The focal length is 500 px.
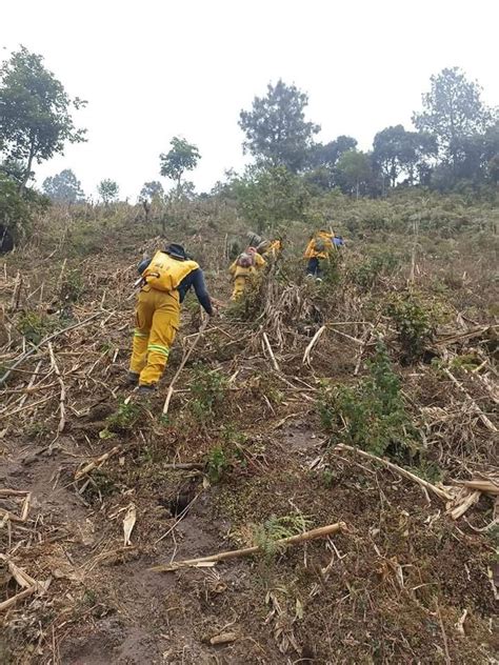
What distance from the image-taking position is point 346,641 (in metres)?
2.10

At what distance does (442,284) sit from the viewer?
7.88 m

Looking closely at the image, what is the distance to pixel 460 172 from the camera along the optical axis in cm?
2966

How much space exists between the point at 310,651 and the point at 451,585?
0.78m

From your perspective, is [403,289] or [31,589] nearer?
[31,589]

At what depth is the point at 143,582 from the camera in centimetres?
251

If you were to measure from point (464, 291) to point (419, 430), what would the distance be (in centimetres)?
511

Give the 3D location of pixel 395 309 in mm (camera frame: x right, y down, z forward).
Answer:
(1452, -225, 4934)

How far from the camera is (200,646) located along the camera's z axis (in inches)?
84.8

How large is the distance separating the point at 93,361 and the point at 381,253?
473 centimetres

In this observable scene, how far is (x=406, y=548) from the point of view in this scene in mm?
2508

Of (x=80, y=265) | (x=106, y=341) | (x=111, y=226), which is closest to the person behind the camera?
(x=106, y=341)

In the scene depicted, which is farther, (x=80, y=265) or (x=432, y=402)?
(x=80, y=265)

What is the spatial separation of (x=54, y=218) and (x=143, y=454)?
11.2m

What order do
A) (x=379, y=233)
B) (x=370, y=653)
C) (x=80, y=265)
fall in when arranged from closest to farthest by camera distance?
(x=370, y=653) → (x=80, y=265) → (x=379, y=233)

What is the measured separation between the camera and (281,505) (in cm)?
285

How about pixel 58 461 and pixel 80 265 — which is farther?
pixel 80 265

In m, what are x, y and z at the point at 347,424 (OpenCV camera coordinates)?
(0.67, 0.63, 3.38)

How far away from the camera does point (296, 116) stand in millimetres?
31781

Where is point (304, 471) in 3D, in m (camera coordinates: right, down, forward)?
(0.35, 0.88, 3.14)

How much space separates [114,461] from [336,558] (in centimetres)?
172

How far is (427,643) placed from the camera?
207 cm

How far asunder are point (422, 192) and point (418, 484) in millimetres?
25763
